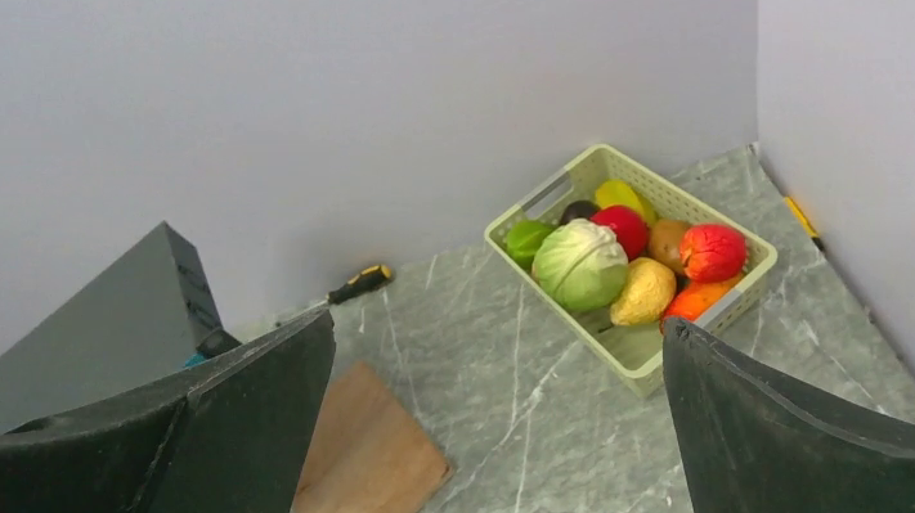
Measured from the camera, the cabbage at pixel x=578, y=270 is 585 millimeters away.
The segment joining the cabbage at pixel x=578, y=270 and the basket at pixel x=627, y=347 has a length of 131 millimeters.
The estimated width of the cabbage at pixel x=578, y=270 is 97 millimeters.
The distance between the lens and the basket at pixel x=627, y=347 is 652 millimeters.
